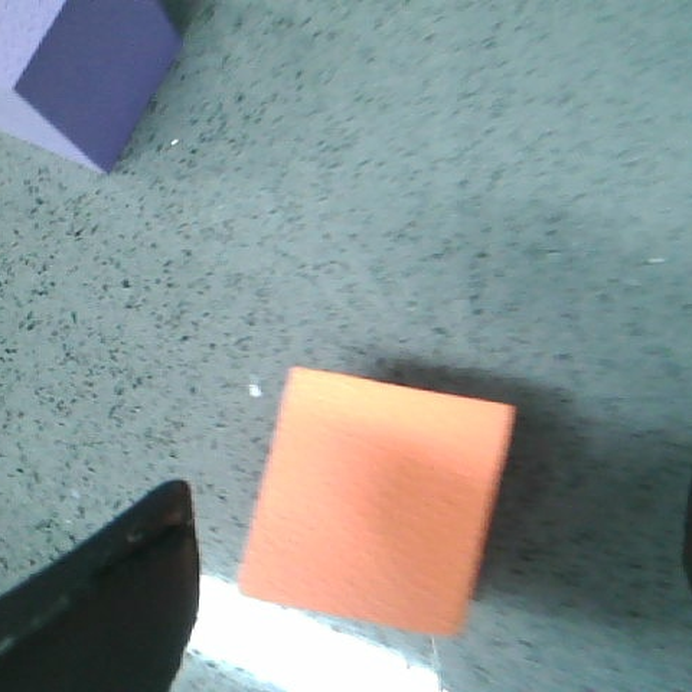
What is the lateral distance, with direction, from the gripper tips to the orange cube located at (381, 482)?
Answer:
1.6cm to the left
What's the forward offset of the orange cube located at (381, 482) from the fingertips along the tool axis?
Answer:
5.6cm
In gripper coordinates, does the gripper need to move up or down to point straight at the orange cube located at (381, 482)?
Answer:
down
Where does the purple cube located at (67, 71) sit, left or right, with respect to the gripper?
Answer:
left
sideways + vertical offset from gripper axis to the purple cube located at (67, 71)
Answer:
11.6cm to the left, 6.8cm up
